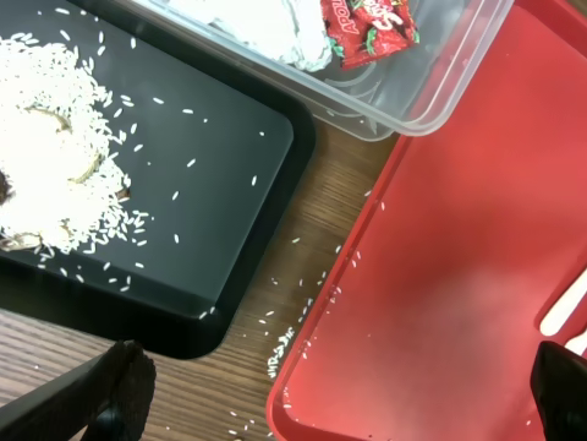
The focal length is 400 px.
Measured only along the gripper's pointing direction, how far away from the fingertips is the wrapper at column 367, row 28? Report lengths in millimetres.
Estimated 181 mm.
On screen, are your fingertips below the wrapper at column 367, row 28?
Yes.
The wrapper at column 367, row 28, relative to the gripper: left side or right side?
The wrapper at column 367, row 28? right.
